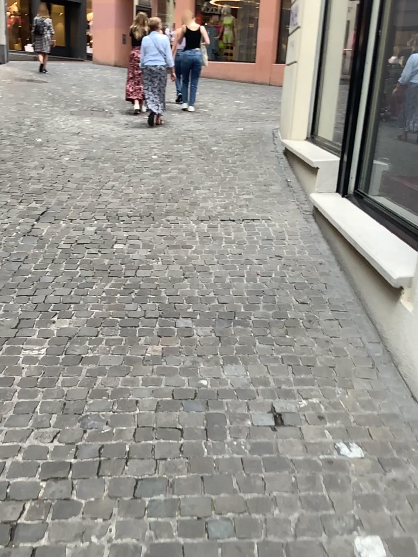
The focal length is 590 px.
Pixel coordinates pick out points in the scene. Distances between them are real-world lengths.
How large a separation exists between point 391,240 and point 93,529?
2.41m

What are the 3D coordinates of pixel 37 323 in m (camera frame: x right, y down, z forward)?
(-0.92, 0.24, 3.18)

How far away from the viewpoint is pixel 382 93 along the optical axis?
4.62 m

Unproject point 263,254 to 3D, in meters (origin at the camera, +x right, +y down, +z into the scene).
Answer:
(0.39, -0.17, 4.22)

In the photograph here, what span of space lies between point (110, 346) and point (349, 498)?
57.3 inches

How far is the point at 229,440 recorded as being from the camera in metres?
2.26

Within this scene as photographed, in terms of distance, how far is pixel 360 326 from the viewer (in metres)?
3.28

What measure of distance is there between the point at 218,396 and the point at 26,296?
59.9 inches

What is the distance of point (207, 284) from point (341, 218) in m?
1.16

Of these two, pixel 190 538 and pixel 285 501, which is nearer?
pixel 190 538

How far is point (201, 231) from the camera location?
183 inches

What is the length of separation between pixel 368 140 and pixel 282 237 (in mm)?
1087

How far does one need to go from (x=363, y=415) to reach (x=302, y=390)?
0.99 feet

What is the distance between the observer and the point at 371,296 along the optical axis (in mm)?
3426

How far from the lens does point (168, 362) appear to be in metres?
2.83

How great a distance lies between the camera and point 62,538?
5.79 ft

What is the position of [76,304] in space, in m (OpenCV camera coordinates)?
(-0.76, 0.15, 3.42)

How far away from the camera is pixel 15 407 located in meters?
2.44

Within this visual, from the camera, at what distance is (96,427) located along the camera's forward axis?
232 cm
